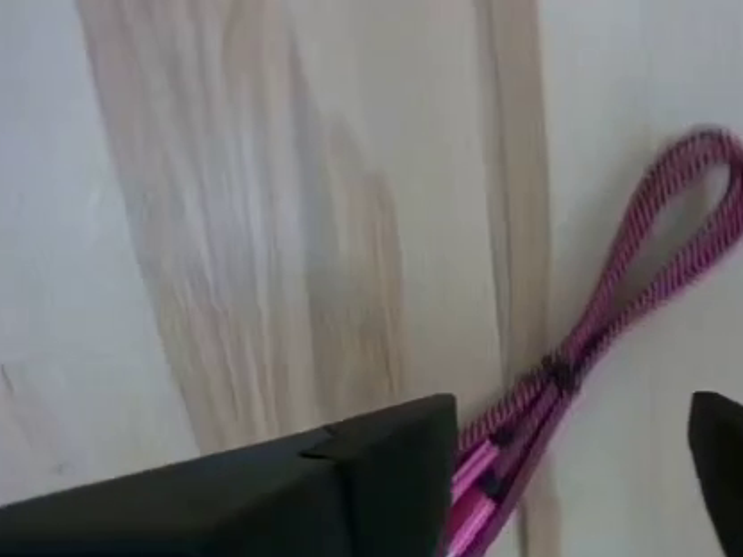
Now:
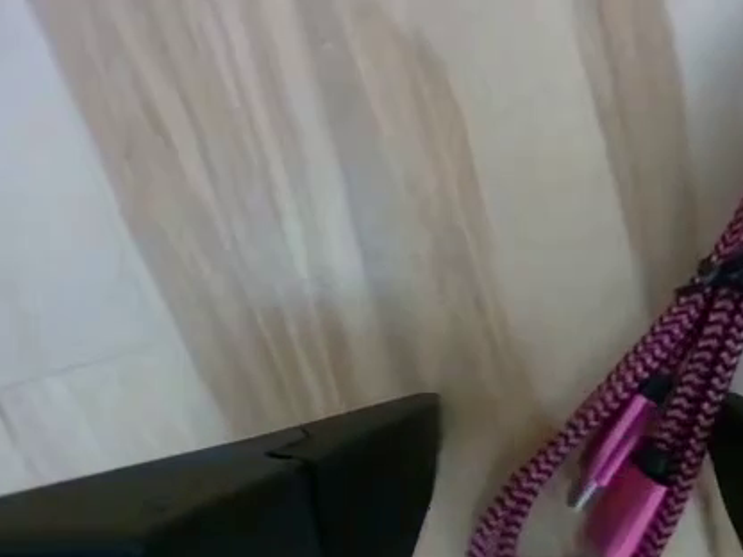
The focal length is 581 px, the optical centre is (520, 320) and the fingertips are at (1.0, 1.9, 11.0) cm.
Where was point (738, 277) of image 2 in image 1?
[563, 375]
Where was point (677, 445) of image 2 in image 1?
[507, 479]
